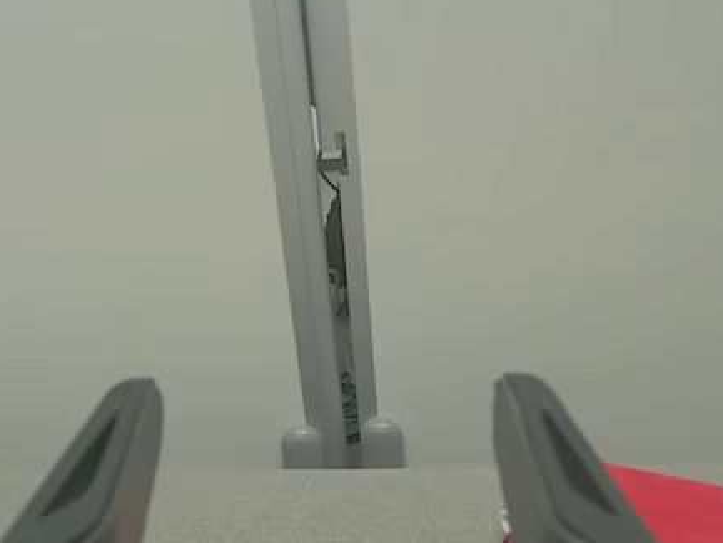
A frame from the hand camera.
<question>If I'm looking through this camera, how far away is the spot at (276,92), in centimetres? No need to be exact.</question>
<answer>65 centimetres.</answer>
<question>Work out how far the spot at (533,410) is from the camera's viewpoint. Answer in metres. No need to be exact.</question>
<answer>0.10 metres.</answer>
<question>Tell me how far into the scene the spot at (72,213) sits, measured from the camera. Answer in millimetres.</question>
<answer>689 millimetres.</answer>
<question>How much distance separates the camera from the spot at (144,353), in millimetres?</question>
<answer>726 millimetres.</answer>
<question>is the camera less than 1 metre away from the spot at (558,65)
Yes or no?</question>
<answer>Yes.</answer>
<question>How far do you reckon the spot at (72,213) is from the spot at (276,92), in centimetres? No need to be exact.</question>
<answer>20 centimetres.</answer>
